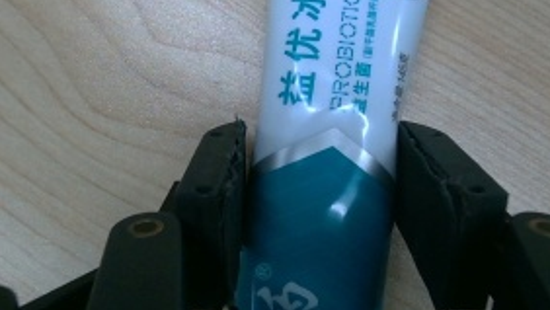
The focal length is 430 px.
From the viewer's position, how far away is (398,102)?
0.095 metres

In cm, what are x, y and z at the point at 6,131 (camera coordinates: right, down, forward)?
(-7.1, -0.6, 11.3)

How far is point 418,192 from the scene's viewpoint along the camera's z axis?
0.257 ft

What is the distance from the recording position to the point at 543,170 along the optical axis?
109 mm

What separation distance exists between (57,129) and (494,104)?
115 millimetres

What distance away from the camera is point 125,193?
0.112m

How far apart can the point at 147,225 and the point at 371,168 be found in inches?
1.78

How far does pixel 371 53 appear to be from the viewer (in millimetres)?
94

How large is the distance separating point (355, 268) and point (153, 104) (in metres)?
0.065

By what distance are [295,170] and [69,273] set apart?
6.7 cm

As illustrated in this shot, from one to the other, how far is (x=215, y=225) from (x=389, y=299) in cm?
6.3

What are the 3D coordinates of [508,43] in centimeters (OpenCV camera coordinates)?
(6.2, -3.0, 10.9)

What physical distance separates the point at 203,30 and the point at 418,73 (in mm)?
58

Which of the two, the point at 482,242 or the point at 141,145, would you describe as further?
the point at 141,145

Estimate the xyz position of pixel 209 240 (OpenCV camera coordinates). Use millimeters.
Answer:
(-10, 13, 68)

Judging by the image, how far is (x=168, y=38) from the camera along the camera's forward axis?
11.2 cm

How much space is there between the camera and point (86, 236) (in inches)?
4.41

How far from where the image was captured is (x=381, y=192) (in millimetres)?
82

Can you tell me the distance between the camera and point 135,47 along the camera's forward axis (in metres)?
0.112

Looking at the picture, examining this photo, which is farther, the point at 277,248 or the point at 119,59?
the point at 119,59

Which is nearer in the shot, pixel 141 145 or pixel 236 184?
pixel 236 184
